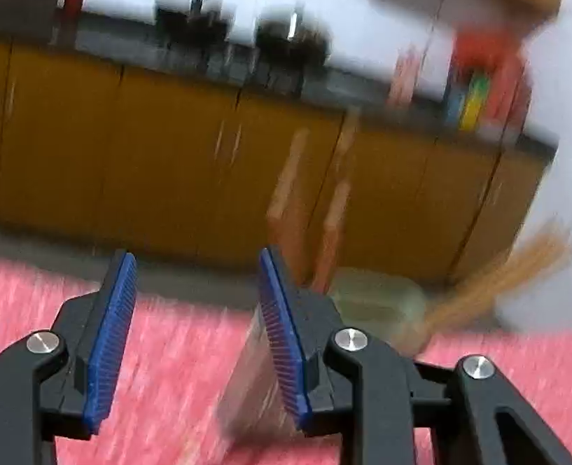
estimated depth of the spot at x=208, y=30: 1383 mm
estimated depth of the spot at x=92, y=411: 66 mm
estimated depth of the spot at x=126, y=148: 1312 mm
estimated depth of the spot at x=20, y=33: 1072 mm
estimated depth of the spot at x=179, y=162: 1383 mm
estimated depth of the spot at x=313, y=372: 80 mm
